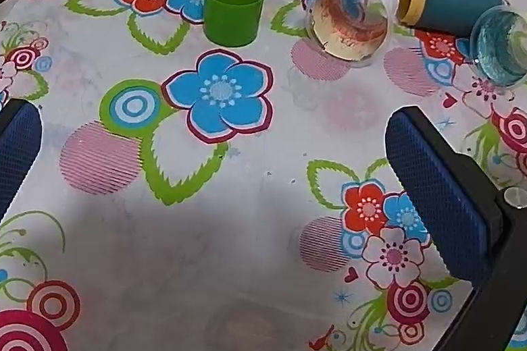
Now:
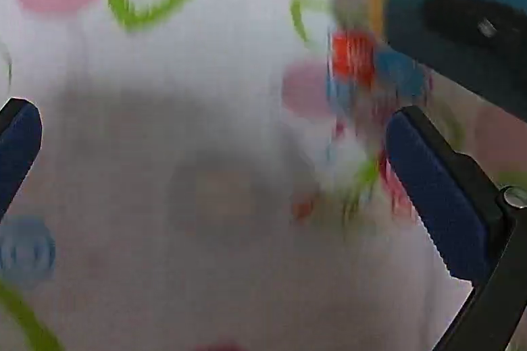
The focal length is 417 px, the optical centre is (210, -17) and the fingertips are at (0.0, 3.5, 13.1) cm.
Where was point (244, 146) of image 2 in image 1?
[268, 294]
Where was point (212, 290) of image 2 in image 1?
out of view
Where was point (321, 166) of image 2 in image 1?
[336, 306]
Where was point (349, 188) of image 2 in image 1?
[361, 322]
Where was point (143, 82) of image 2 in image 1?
[180, 245]
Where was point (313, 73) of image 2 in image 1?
[328, 226]
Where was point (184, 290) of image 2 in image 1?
out of view
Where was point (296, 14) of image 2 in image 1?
[313, 175]
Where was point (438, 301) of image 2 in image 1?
out of view
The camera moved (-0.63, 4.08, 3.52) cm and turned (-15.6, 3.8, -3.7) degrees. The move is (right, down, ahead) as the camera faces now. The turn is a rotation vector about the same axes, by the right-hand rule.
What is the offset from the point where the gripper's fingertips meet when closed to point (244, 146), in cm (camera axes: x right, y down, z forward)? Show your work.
Same point in image 1: (268, 294)
Lens distortion: too large to triangulate
Estimated depth ~ 18.3 cm
Right of the camera ~ 1.6 cm
Down from the camera ~ 7.6 cm
From the fingertips = (right, down, depth) - fingertips = (1.6, 7.6, 18.3) - (0.0, 3.5, 13.1) = (1.6, 4.1, 5.2) cm
Would closing now pinch that exact spot? no
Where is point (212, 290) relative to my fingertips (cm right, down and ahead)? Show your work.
Same point in image 1: out of view, so can't triangulate
Estimated depth ~ 13.5 cm
Right of the camera ~ 0.1 cm
Down from the camera ~ 12.4 cm
From the fingertips = (right, down, depth) - fingertips = (0.1, 12.4, 13.5) - (0.0, 3.5, 13.1) = (0.1, 8.9, 0.4) cm
Would closing now pinch that exact spot? no
